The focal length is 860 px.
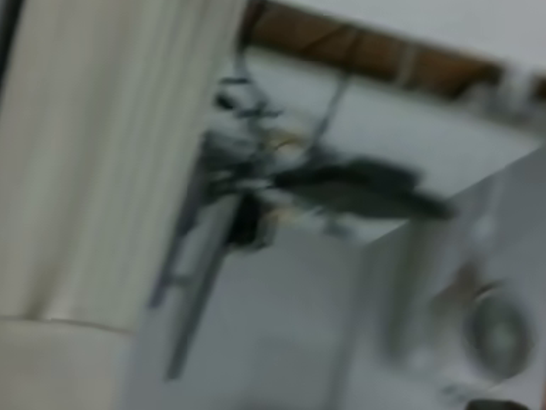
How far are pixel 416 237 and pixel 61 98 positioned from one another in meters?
2.569

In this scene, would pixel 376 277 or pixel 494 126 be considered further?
pixel 376 277

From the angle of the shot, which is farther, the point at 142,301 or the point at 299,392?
the point at 299,392

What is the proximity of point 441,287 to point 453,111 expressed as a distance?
1.822 m

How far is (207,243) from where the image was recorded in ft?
7.690

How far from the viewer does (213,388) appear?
129.85 inches

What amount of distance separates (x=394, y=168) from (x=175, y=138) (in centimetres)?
82.0

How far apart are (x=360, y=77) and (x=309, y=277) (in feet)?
7.296

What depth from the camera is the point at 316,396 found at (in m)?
3.320

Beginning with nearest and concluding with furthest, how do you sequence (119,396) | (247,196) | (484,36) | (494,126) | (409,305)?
(484,36) → (119,396) → (494,126) → (247,196) → (409,305)

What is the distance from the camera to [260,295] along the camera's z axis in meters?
3.355

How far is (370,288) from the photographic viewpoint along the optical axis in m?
3.378

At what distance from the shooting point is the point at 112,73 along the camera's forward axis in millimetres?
781

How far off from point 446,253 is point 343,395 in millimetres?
746

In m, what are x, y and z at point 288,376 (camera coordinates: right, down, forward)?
(0.060, 0.664, 3.323)

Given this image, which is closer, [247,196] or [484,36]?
[484,36]

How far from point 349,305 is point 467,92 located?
2206mm

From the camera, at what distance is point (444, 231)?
9.772 feet

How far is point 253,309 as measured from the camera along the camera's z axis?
3.347 meters

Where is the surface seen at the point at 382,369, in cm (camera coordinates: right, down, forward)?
(42.0, 63.6, 334.7)

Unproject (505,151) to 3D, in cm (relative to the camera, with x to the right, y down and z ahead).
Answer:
(34.6, -8.0, 132.0)

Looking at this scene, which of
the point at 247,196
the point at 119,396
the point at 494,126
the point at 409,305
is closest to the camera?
the point at 119,396

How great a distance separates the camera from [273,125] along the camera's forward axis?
1552mm
